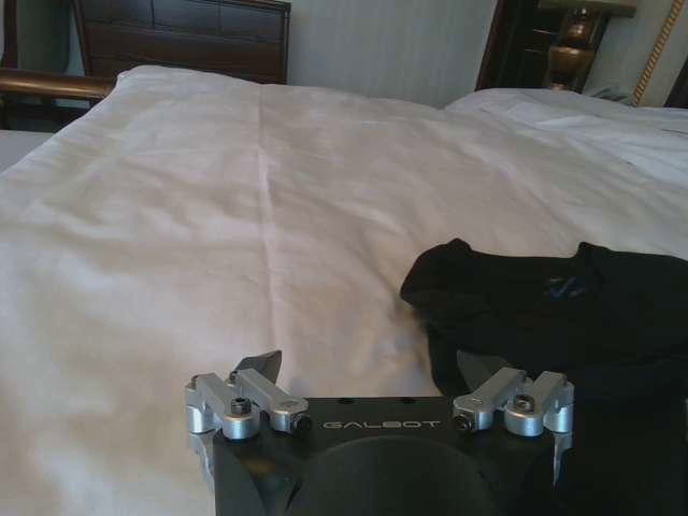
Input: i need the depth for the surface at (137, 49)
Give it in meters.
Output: The surface at (137, 49) sits about 2.375m away.
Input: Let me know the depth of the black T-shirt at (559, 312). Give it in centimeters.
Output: The black T-shirt at (559, 312) sits about 35.3cm away.
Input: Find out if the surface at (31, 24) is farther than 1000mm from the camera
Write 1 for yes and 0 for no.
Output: 1
